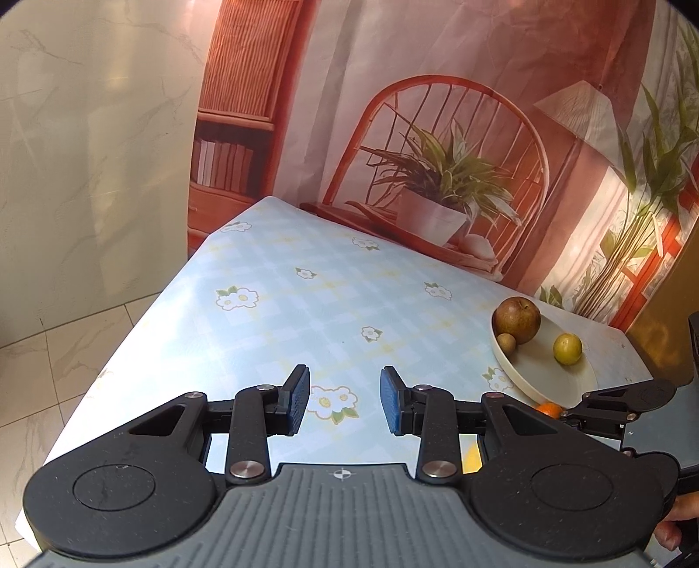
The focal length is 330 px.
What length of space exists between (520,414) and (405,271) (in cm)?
40.7

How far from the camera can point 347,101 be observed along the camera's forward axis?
0.522 metres

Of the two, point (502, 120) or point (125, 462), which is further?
point (502, 120)

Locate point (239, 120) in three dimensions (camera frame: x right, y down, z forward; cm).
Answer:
(-20.4, -34.4, 55.6)

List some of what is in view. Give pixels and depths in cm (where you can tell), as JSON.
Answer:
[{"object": "orange", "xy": [548, 408]}, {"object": "tiled floor", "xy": [65, 362], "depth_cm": 65.5}, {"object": "plate", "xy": [519, 372]}]

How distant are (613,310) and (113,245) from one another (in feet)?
4.568

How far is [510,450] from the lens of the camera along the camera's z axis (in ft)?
0.203

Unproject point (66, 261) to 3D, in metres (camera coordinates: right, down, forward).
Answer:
(-0.748, -0.092, 0.645)

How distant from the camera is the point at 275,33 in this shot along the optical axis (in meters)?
0.445

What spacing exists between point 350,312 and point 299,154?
1.245 ft

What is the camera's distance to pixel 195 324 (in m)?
0.289

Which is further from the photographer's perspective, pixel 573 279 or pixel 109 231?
pixel 109 231

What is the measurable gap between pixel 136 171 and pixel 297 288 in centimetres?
65.9

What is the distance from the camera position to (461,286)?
1.634 ft

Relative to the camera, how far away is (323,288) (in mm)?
391

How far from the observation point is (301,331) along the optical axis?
0.322 meters

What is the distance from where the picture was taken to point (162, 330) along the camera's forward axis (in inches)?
10.62

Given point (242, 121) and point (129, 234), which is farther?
point (129, 234)
